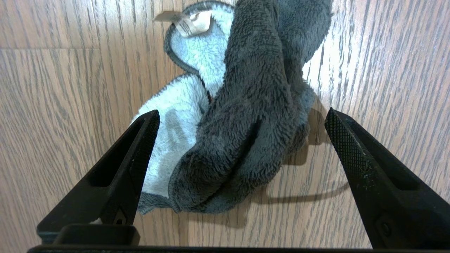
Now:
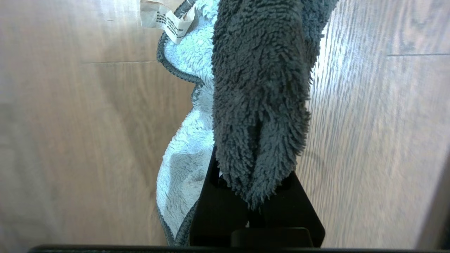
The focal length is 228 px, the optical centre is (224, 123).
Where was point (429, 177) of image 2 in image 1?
out of view
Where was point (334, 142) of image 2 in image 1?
hidden
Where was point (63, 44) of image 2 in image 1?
out of view
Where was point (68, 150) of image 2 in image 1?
out of view
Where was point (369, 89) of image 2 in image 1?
[432, 103]
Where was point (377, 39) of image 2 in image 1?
out of view
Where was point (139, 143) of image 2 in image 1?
[63, 176]
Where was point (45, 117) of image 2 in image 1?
out of view
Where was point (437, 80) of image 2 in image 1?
out of view
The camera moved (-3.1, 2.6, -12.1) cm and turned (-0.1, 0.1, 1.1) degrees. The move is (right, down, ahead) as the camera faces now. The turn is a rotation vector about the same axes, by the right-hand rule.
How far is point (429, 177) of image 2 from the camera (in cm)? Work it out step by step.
In image 1: out of view, so can't triangulate
Depth ≈ 32.0 cm
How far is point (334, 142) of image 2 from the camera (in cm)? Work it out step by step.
In image 1: hidden, so can't triangulate
Depth ≈ 31.7 cm
